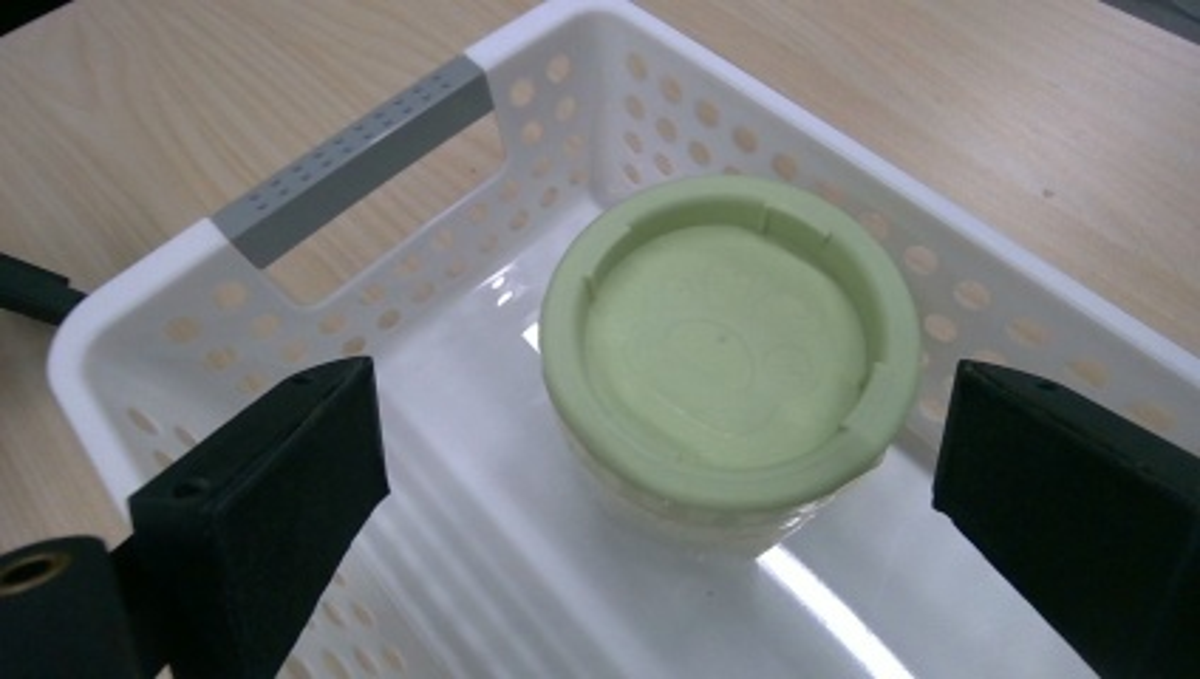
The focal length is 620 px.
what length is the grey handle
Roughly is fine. My estimate is 8cm.
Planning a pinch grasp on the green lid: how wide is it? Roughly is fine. About 8cm, judging by the image.
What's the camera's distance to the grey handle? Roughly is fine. The camera is 15cm from the grey handle.
